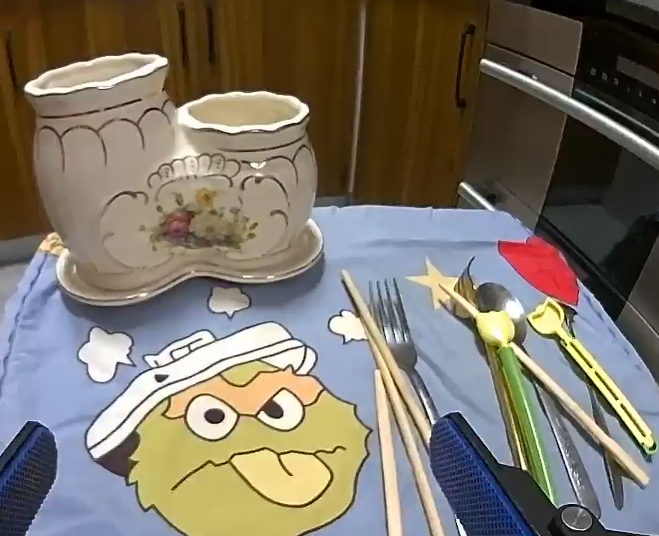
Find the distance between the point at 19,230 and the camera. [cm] Roughly 103.0 cm.
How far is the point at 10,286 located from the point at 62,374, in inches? Roughly 41.3 in.
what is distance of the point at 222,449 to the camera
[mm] Roughly 211 mm.
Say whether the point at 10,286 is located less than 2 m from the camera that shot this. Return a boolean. True
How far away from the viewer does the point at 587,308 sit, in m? Roughly 0.330 m.
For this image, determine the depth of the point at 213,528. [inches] Roughly 6.9 in.
